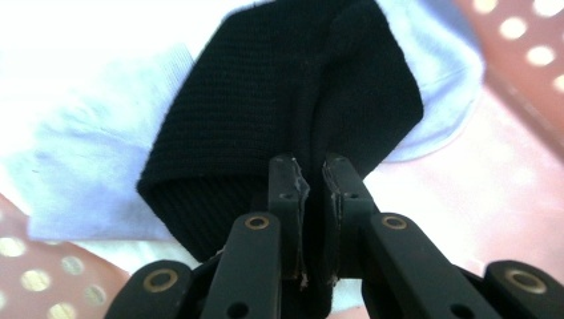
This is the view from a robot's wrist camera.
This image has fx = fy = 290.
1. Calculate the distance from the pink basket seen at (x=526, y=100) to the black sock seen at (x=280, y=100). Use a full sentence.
The straight-line distance between the pink basket seen at (x=526, y=100) and the black sock seen at (x=280, y=100) is 11.2cm.
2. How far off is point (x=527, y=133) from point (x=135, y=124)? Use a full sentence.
In the real scene, point (x=135, y=124) and point (x=527, y=133) are separated by 17.2cm, point to point.
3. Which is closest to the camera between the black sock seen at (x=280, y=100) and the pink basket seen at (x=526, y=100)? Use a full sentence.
Of the pink basket seen at (x=526, y=100) and the black sock seen at (x=280, y=100), the one nearer the lens is the black sock.
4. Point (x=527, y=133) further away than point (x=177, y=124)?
Yep.
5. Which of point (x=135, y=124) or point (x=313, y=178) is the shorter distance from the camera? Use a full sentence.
Looking at point (x=135, y=124) and point (x=313, y=178), what sits nearer the lens is point (x=313, y=178).
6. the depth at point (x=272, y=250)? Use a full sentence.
From where the picture was taken, point (x=272, y=250) is about 6.0cm away.
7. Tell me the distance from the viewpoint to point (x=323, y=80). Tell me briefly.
From the viewpoint of this photo, point (x=323, y=80) is 10.1cm away.
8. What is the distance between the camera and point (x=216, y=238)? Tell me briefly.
The camera's distance to point (x=216, y=238) comes out to 9.3cm.
